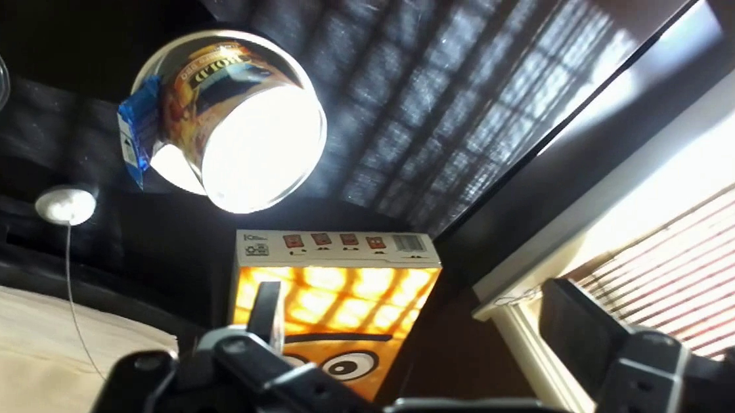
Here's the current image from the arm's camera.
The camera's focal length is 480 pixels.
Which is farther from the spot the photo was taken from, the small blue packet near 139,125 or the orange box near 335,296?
the orange box

